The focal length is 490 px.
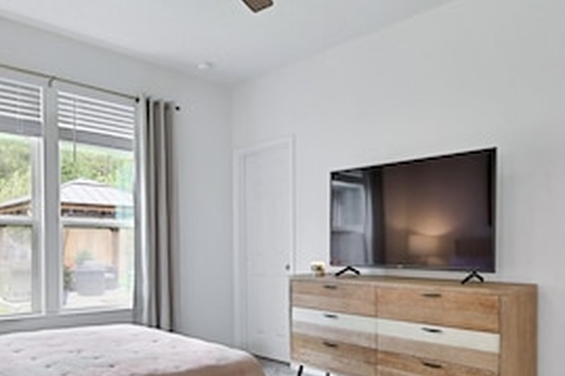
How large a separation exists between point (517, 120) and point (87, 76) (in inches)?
128

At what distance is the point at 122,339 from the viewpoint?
8.34ft

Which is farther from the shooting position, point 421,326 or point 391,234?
point 391,234

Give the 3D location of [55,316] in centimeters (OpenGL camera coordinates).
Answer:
(-178, -103, -374)

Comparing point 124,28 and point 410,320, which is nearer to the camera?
point 410,320

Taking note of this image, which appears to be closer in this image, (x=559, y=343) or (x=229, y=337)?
(x=559, y=343)

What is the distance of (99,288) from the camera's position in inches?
161

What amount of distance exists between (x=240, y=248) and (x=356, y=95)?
1893 mm

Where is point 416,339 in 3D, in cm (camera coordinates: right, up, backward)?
(81, -93, -286)

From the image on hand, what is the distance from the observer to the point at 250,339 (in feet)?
15.7

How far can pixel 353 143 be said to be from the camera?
159 inches

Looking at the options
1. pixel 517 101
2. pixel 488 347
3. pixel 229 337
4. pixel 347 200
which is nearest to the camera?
pixel 488 347

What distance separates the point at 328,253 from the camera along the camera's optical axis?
160 inches

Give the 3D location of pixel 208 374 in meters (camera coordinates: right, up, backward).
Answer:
(-0.31, -0.81, -2.00)

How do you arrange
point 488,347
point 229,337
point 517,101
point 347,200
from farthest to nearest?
point 229,337
point 347,200
point 517,101
point 488,347

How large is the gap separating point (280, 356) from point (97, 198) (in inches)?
85.7

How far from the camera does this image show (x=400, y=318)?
2964 millimetres

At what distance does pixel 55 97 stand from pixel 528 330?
147 inches

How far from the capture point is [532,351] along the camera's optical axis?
2.76m

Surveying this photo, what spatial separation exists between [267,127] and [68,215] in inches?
77.0

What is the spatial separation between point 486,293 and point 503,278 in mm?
543

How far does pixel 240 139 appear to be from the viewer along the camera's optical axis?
506cm

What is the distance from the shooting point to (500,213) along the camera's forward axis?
3093 mm
